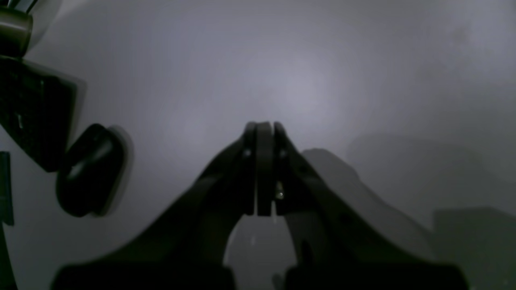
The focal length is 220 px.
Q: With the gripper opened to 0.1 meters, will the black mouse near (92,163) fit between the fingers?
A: yes
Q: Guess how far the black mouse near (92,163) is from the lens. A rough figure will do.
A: 0.24 meters
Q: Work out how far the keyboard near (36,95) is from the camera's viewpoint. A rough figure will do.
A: 0.27 meters
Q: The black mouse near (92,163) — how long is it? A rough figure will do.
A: 0.11 meters
